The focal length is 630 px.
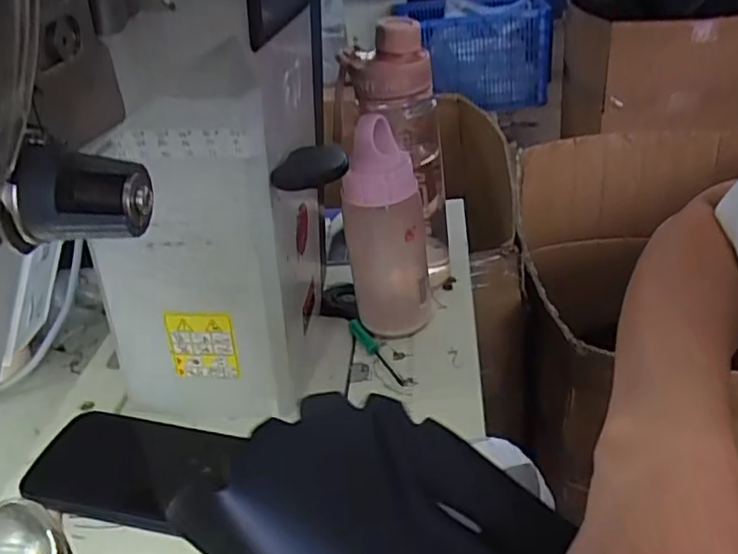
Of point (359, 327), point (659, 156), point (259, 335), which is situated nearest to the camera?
point (259, 335)

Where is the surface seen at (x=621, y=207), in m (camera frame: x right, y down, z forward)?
(0.540, -0.148, 1.328)

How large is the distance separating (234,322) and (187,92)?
169 mm

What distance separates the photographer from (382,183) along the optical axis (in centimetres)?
49.4

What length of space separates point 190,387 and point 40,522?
25.4 cm

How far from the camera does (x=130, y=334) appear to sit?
1.515 feet

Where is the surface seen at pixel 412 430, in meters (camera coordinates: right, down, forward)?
(0.017, 0.059, 0.243)

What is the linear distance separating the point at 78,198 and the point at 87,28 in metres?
0.060

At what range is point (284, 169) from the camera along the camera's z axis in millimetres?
403

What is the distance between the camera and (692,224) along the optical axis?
362 mm

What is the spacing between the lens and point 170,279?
0.431 m

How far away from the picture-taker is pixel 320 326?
0.585 metres

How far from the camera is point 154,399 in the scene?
19.54 inches

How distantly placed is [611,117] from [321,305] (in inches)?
63.44

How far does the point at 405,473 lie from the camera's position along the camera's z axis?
0.747 feet

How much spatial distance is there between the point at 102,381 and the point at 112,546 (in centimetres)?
16.2

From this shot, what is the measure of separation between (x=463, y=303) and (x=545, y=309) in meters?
0.209

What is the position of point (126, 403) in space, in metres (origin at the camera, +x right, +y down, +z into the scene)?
(-0.194, 0.102, 0.517)

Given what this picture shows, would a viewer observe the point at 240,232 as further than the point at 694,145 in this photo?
No

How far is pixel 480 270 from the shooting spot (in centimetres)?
80.3

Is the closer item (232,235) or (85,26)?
(85,26)

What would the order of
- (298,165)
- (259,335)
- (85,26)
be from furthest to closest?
(259,335)
(298,165)
(85,26)

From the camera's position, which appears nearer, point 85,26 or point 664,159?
point 85,26
